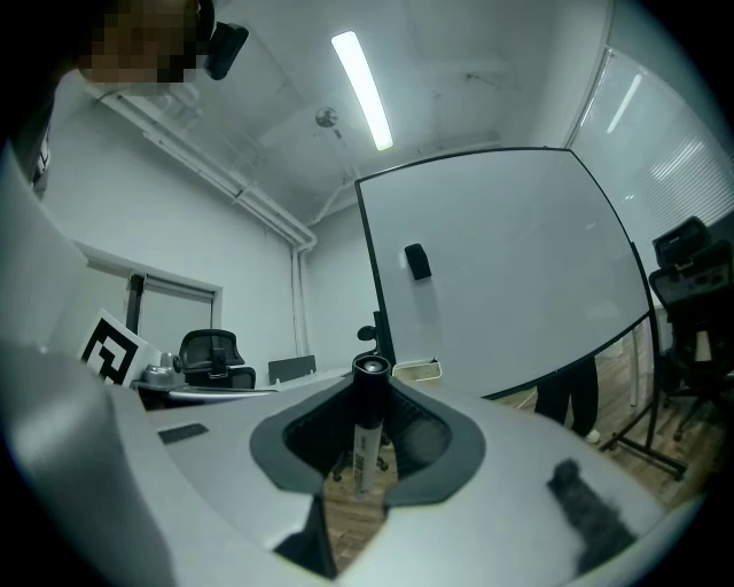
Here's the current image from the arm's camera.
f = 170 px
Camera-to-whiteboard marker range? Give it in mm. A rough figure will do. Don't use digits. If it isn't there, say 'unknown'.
Ninety-four millimetres.

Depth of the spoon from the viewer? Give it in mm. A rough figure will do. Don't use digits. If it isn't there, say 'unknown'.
unknown

